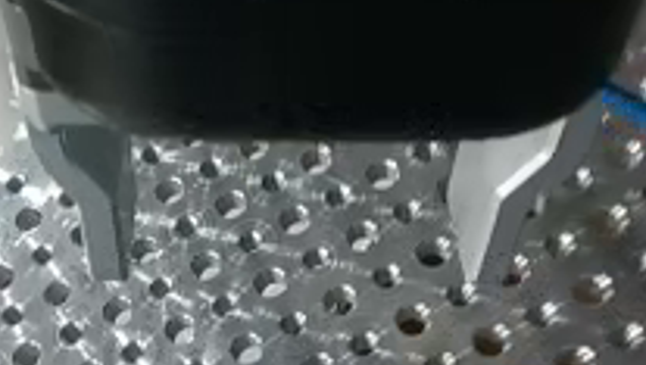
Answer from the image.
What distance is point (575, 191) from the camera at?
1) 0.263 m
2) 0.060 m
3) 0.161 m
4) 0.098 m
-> 1) 0.263 m
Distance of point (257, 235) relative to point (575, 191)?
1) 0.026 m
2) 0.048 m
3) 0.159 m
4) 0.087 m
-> 4) 0.087 m
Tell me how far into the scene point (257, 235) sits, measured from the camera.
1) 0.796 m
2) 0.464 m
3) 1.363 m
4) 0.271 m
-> 4) 0.271 m
